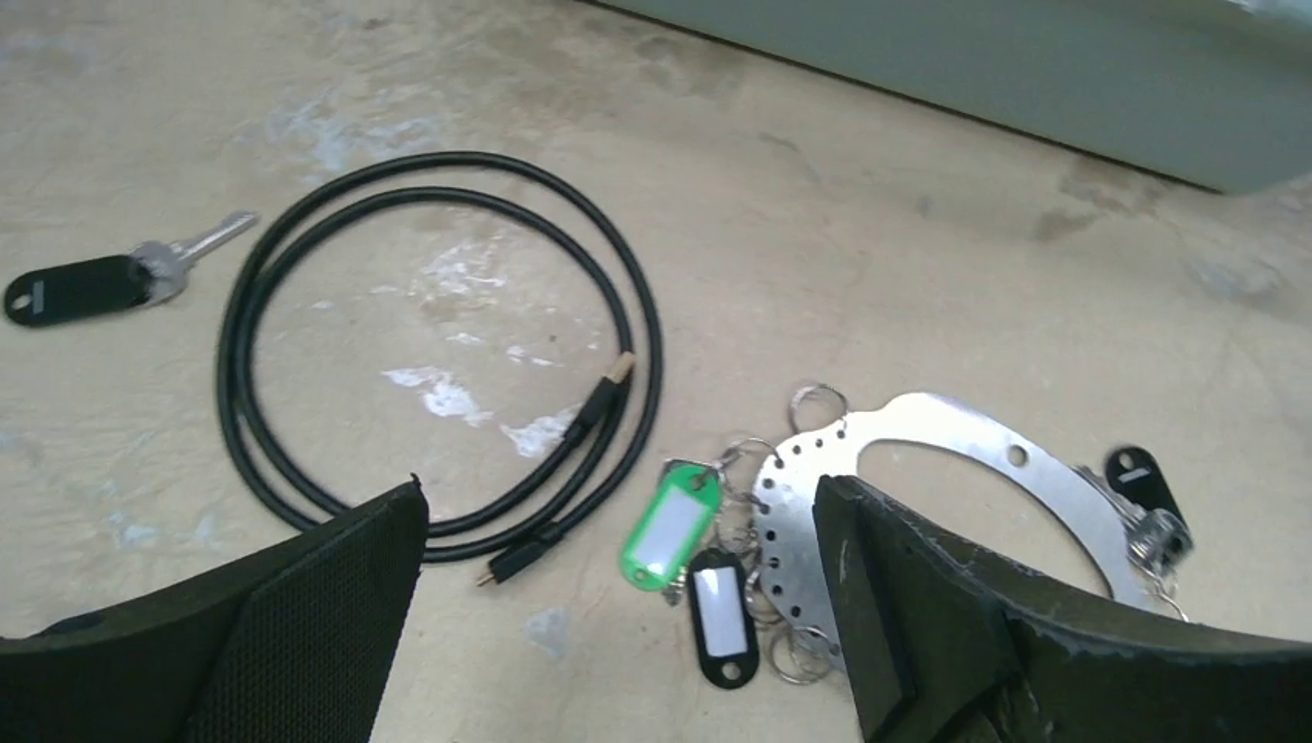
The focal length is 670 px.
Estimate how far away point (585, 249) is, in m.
0.267
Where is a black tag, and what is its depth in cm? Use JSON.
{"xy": [95, 287], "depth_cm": 24.0}
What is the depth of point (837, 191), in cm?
28.9
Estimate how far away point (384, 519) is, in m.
0.120
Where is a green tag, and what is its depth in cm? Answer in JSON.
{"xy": [669, 527], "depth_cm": 24.2}
